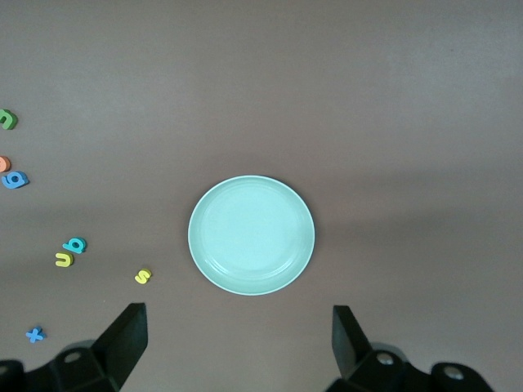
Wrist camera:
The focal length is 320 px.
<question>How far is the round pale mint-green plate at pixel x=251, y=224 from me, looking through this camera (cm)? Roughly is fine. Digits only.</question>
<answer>51</answer>
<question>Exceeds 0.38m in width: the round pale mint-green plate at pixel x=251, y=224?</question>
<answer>No.</answer>
